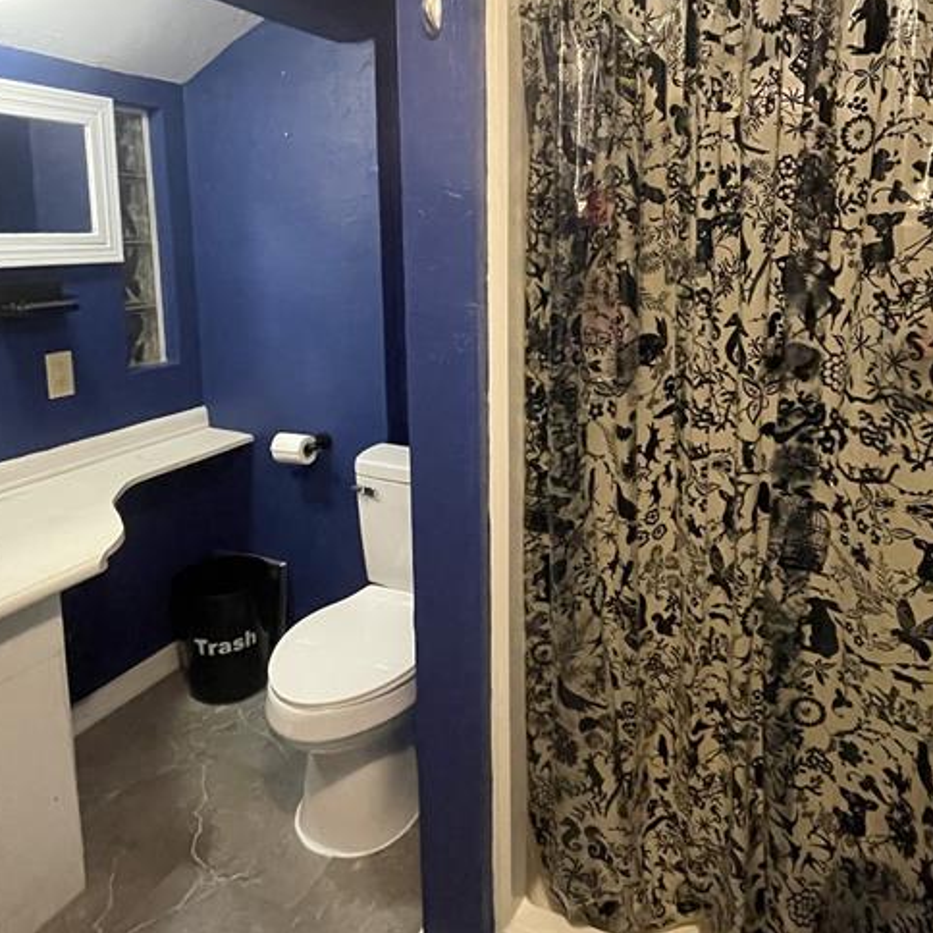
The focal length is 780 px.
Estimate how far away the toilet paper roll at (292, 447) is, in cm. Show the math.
Endpoints: (269, 446), (322, 452)
True size ≈ 16.5 cm
Apparent size = √((322 - 269)² + (452 - 446)²) = 53 px
Distance from the camera = focal length × true size / apparent size = 780 × 16.5 / 53 = 242.8 cm
